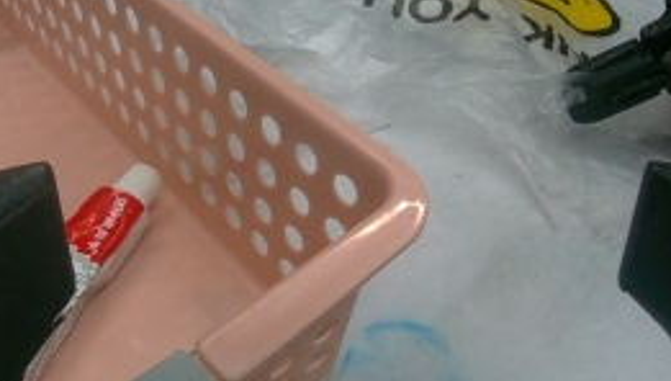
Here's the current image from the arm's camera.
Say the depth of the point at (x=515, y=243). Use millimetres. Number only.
235
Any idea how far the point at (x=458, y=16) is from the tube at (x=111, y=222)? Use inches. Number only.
9.7
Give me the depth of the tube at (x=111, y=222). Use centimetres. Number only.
19.0
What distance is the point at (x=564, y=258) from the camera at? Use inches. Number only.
9.1
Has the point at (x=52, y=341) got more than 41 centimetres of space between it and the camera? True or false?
False.
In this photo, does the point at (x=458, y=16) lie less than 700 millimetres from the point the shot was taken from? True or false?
True.
